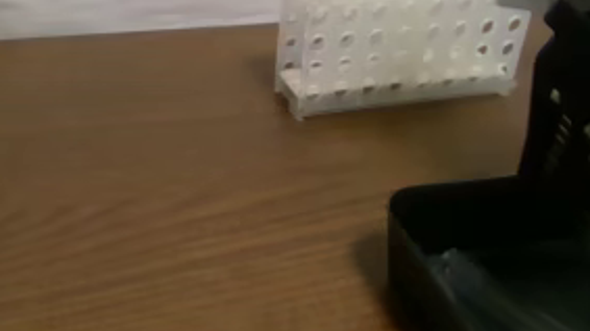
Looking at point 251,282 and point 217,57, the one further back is point 217,57.
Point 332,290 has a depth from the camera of 14.3 inches.
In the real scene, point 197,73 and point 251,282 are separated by 9.7 inches, point to point.
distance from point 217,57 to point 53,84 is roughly 5.7 inches
